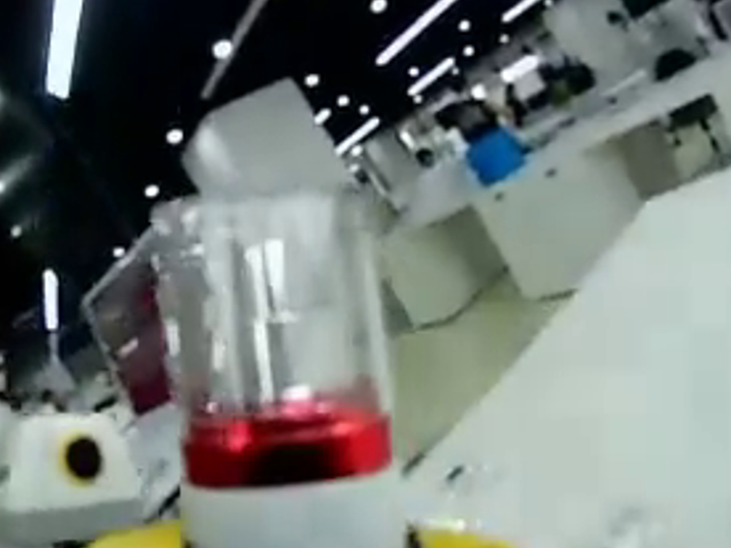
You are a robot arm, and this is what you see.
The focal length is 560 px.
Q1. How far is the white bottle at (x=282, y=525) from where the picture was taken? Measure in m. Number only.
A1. 0.08

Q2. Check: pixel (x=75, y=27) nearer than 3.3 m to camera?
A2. Yep

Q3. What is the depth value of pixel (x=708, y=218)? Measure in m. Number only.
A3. 0.79

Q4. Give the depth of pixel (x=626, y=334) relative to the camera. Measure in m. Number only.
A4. 0.64

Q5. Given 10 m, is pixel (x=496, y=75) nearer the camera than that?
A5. Yep

